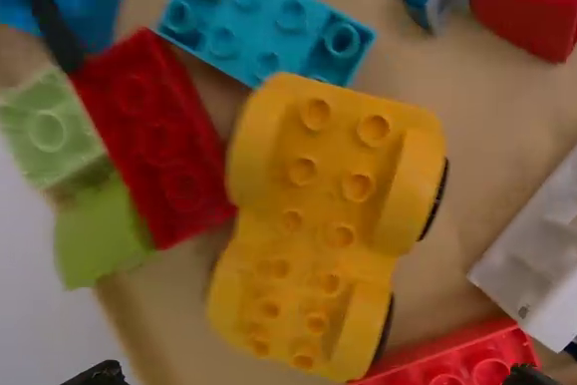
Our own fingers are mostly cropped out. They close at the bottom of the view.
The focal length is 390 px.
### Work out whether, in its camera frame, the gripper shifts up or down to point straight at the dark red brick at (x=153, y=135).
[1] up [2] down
[1]

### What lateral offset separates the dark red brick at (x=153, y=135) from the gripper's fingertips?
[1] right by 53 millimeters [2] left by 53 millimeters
[2]

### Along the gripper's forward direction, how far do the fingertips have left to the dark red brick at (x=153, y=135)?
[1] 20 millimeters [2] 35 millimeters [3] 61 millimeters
[3]

